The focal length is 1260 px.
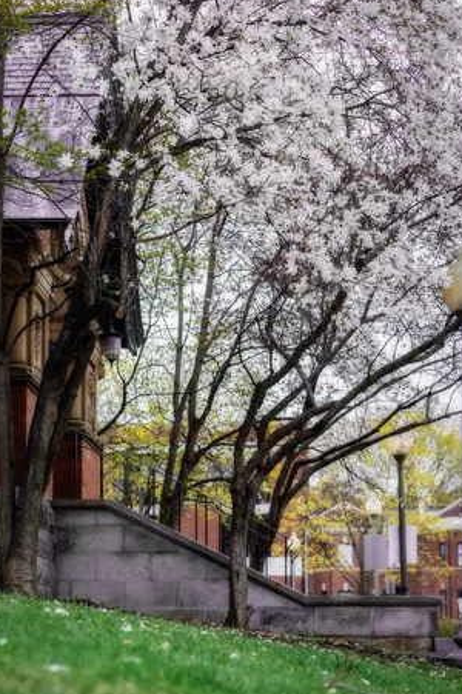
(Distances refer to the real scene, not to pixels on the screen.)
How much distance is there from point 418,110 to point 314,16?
199 cm

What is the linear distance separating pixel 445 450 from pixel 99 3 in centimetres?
4365

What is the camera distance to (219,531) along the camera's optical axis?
50521 millimetres

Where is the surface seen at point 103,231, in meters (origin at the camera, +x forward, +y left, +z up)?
(16.02, 1.61, 1.47)

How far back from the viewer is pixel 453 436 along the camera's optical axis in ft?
179

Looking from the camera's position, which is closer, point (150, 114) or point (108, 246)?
point (150, 114)

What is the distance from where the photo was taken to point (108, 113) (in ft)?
59.8

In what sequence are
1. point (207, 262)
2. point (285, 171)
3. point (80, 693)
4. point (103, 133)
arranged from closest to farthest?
point (80, 693), point (285, 171), point (103, 133), point (207, 262)

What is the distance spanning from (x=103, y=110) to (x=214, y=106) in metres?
3.95

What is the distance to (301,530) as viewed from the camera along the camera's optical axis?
4592 centimetres

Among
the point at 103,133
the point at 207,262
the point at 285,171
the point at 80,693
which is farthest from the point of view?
the point at 207,262

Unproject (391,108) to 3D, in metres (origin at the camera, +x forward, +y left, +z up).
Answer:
(16.91, -2.14, 3.17)

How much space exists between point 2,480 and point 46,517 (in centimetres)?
542

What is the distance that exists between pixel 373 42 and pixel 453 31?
1030mm

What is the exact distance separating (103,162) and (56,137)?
2.87m

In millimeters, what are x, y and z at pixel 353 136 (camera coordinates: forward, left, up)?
(19073, -1838, 3168)

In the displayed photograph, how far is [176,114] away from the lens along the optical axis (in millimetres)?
15031

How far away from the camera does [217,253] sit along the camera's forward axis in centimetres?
2568

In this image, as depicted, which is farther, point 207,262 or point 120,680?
point 207,262

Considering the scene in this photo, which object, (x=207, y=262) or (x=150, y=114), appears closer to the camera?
(x=150, y=114)

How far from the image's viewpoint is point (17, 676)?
628 cm

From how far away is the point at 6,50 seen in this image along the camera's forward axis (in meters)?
14.6

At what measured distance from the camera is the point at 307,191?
706 inches
